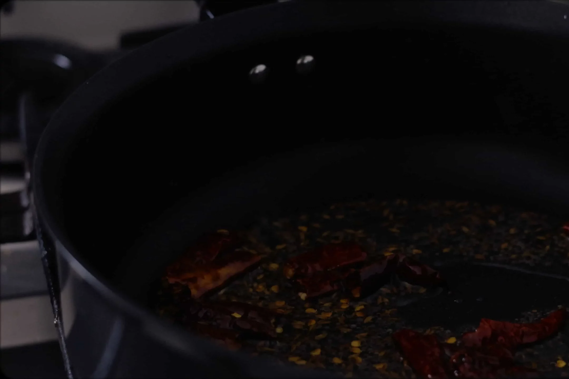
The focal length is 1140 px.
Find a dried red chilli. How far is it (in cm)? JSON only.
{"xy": [365, 275], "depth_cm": 42.1}
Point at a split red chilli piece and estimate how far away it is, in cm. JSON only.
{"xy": [477, 348], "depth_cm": 39.8}
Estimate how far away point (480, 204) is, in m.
0.475
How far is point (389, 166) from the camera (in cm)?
49.1
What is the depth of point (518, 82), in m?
0.476
